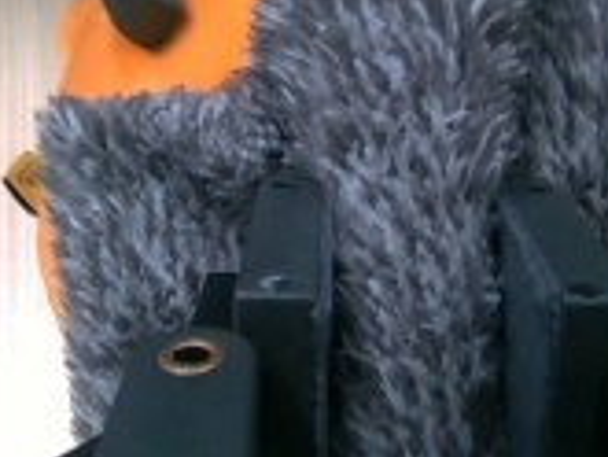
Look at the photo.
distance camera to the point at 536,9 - 88 millimeters
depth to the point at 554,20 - 89 millimeters
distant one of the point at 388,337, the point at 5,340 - the point at 5,340
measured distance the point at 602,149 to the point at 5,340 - 170 millimeters
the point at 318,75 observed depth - 86 millimeters
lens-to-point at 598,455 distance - 75 millimeters
